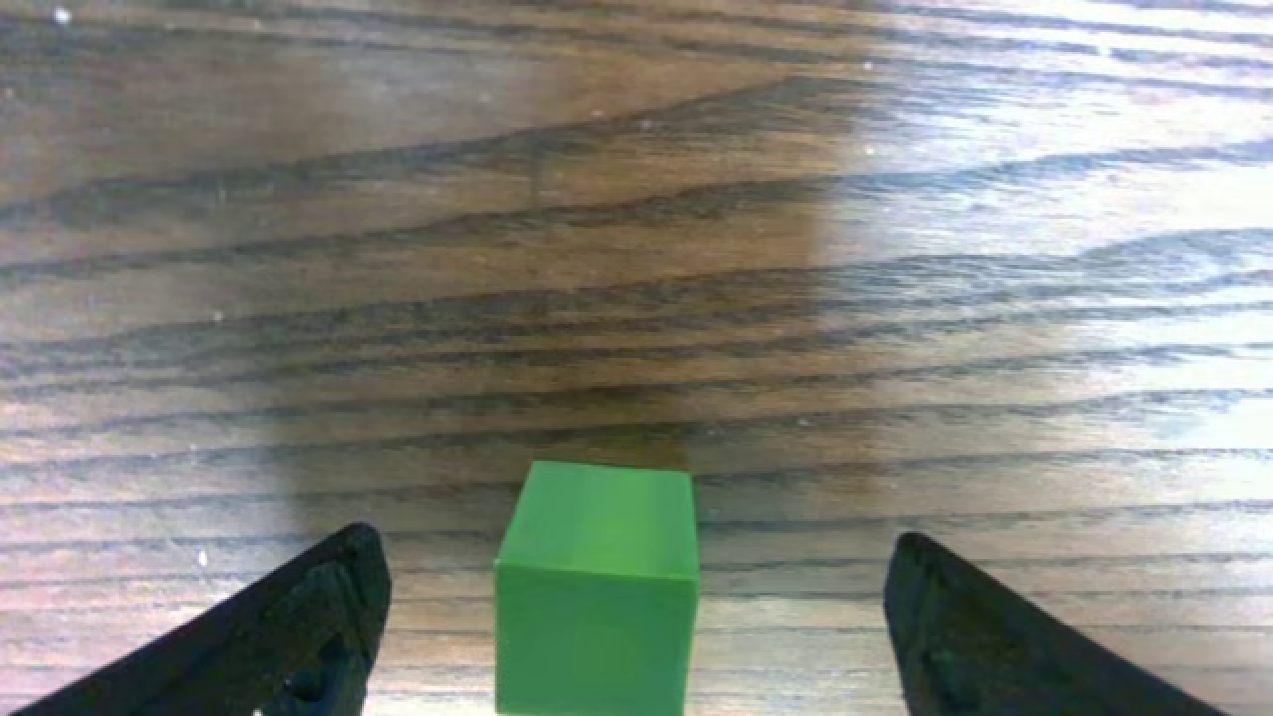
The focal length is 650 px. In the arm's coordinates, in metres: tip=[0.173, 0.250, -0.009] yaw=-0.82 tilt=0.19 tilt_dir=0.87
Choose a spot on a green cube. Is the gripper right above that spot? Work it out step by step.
Green cube: pixel (599, 589)
Where the gripper would land: (635, 564)
Error right in the image ≈ -0.004 m
Error up in the image ≈ 0.008 m, ignoring height (the point only appears below the landing spot because of the viewpoint)
Image right, in the arm's axes = (cos(yaw), sin(yaw)) = (cos(-0.82), sin(-0.82)) = (0.682, -0.731)
Image up, in the arm's axes = (-sin(yaw), cos(yaw)) = (0.731, 0.682)
Move = error right · image right + error up · image up = -0.004 · (0.682, -0.731) + 0.008 · (0.731, 0.682) = (0.003, 0.008) m
New position = tip + move = (0.173, 0.250) + (0.003, 0.008) = (0.176, 0.258) m
Length of the move = √(0.003² + 0.008²) = 0.009 m
Lined up (within 0.02 m)? 0.009 < 0.02, so yes
